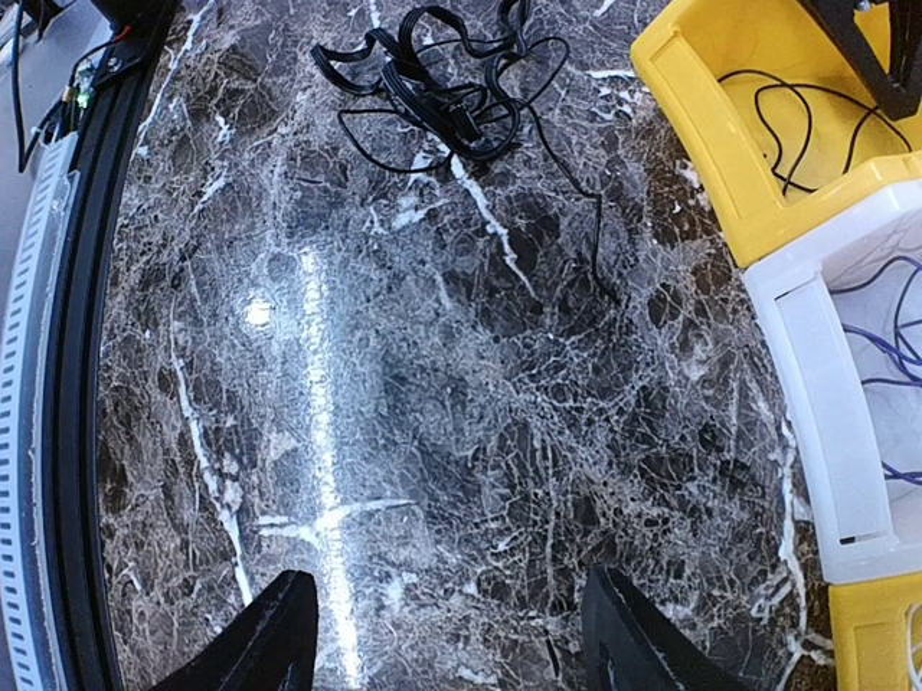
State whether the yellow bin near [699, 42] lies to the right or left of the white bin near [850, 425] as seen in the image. left
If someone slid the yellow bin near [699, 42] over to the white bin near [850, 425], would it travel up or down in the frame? down
